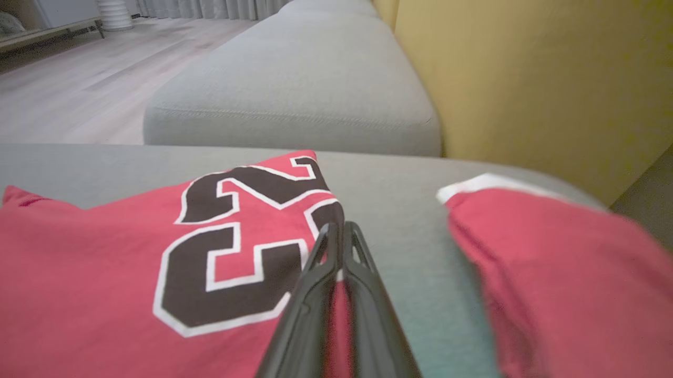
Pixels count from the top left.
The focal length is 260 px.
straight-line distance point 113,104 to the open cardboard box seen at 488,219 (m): open cardboard box not visible
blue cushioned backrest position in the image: no blue cushioned backrest in this image
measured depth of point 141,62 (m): 1.663
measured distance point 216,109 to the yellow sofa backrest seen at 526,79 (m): 0.459
